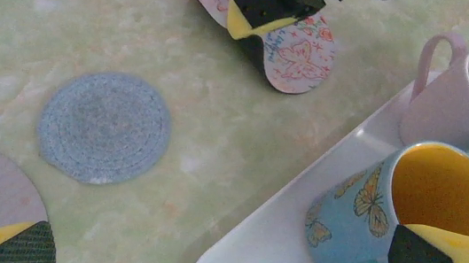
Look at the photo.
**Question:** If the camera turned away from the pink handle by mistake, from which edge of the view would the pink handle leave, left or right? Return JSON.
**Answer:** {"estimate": "right"}

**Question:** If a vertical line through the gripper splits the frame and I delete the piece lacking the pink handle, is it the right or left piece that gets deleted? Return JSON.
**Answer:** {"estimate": "left"}

